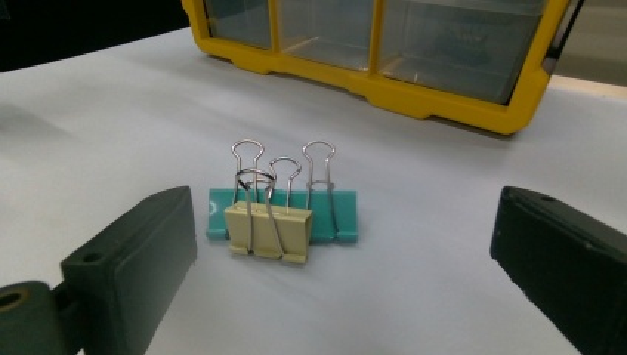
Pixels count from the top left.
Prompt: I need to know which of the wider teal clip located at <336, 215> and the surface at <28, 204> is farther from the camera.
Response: The surface at <28, 204>

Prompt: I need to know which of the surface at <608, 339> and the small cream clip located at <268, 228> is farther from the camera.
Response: The small cream clip located at <268, 228>

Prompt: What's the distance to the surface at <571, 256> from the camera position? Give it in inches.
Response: Approximately 2.7 inches

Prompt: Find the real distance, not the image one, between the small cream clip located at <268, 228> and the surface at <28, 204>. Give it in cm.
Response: Approximately 16.5 centimetres

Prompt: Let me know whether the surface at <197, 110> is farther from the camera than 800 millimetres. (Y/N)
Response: N

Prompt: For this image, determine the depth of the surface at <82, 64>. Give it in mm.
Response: Approximately 421 millimetres

